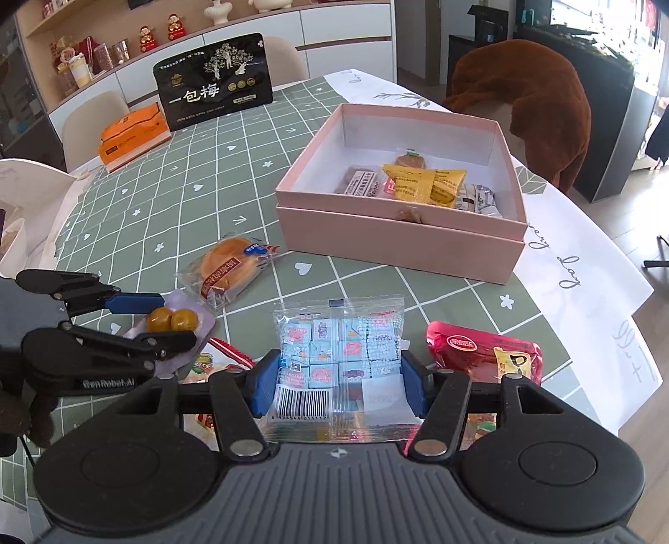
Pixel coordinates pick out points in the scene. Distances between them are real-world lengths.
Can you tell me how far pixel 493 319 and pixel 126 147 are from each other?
675mm

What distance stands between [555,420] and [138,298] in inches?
10.98

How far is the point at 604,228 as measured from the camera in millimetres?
1332

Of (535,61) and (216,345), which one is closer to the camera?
(216,345)

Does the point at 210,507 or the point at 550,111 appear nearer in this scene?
the point at 210,507

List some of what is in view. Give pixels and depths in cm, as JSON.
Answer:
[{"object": "brown plush bear", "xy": [526, 96], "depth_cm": 65.1}, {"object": "black plum bag", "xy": [215, 82], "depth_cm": 51.1}, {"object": "orange box", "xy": [134, 136], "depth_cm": 47.5}, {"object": "pink open box", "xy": [397, 234], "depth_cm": 23.8}, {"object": "red packet", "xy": [484, 352], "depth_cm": 18.9}]

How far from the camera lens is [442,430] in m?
0.06

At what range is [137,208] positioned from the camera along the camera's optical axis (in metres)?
0.38

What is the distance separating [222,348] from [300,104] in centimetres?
50.2

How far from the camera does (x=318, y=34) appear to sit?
1.06 metres

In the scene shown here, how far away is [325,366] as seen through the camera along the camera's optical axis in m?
0.13

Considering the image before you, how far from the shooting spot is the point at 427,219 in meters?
0.22

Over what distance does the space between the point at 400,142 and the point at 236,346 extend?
1.018 feet

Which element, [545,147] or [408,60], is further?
[408,60]

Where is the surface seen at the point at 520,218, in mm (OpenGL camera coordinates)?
(143, 50, -211)

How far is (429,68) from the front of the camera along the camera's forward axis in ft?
8.54

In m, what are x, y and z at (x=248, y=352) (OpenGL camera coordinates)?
(-0.069, -0.054, -0.230)

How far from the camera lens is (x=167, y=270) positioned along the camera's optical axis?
0.965ft
